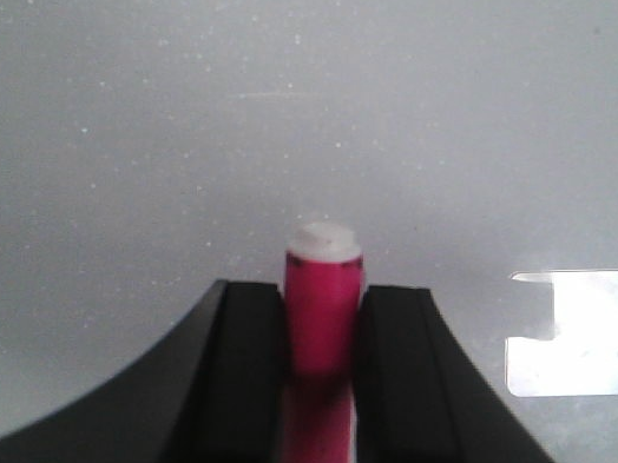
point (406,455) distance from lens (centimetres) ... 7.2
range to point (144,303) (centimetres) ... 12.9
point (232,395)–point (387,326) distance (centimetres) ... 3.0
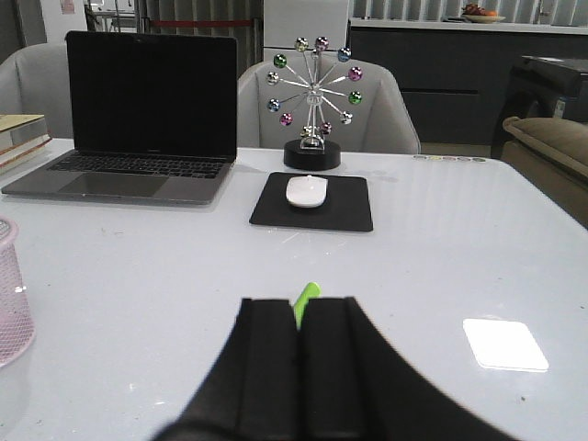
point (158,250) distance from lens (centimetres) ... 52.4
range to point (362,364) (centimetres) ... 8.8
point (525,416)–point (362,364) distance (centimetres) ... 30.3
